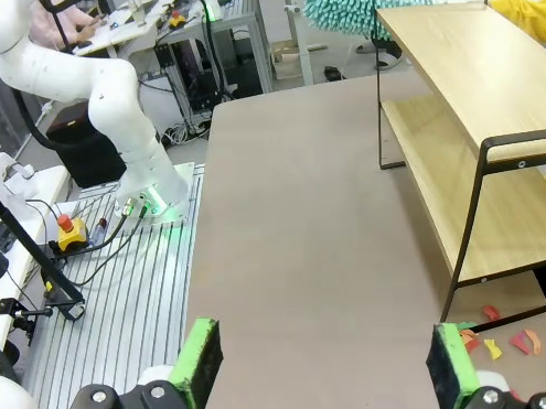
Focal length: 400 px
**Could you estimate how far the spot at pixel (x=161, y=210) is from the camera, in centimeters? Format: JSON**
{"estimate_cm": 102.0}

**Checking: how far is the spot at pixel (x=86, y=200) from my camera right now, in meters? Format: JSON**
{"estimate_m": 1.204}

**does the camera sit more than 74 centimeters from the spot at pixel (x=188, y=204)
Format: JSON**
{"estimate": true}

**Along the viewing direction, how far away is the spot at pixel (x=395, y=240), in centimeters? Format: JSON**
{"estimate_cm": 66.1}

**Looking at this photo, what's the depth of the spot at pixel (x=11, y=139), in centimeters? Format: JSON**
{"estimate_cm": 291.1}

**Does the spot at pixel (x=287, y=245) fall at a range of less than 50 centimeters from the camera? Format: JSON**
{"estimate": false}

